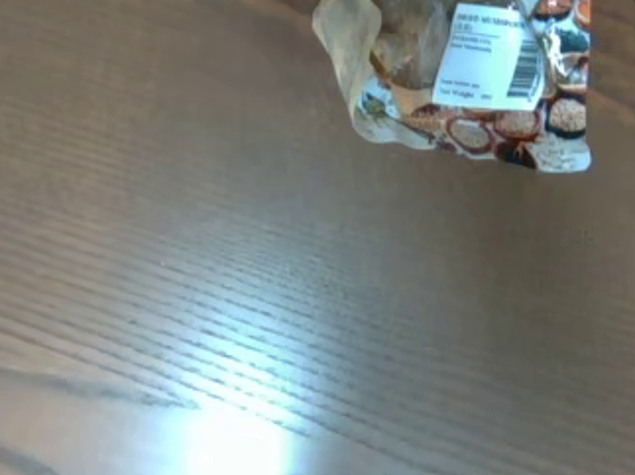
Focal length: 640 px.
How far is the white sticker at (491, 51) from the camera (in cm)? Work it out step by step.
True span ≈ 3.9 cm
Opposite edges: (485, 108), (497, 8)
Span in the image = √((497 - 485)² + (108 - 8)²) = 101 px
Distance = focal length × true span / span in the image = 640 × 3.9 / 101 = 24.7 cm
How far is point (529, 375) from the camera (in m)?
0.294
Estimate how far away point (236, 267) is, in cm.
29.6
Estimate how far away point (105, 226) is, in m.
0.297
